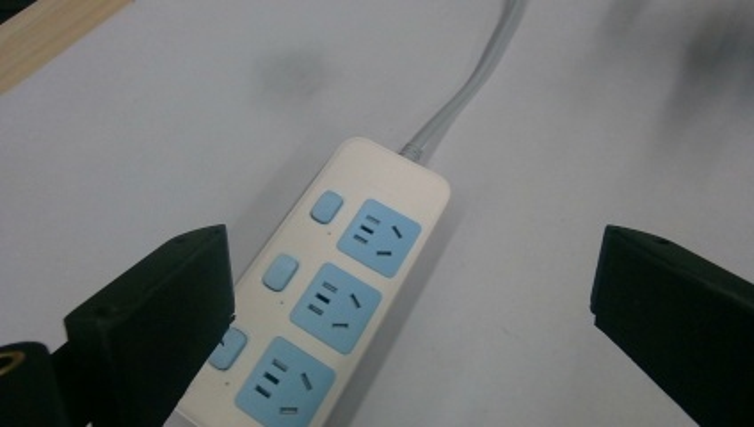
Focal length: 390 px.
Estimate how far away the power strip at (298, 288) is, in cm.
19.9
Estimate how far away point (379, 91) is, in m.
0.283
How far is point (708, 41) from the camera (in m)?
0.308
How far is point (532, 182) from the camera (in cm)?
25.4
